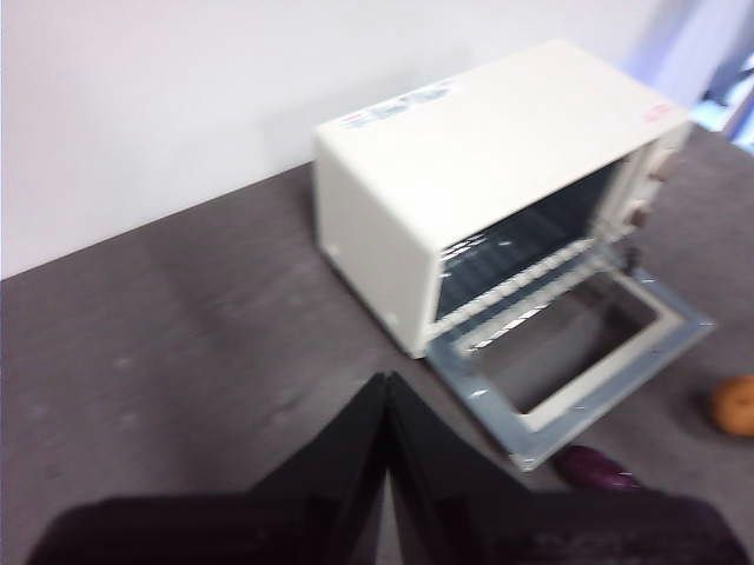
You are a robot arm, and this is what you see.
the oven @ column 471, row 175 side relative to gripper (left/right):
Right
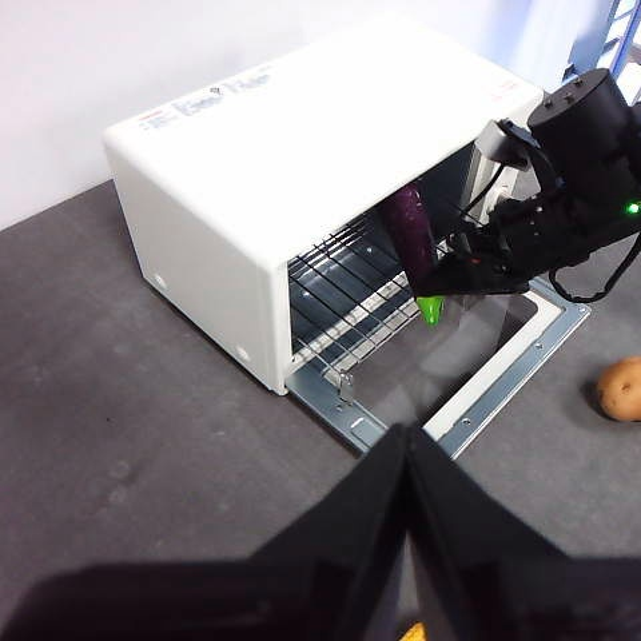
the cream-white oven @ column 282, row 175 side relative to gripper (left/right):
Left
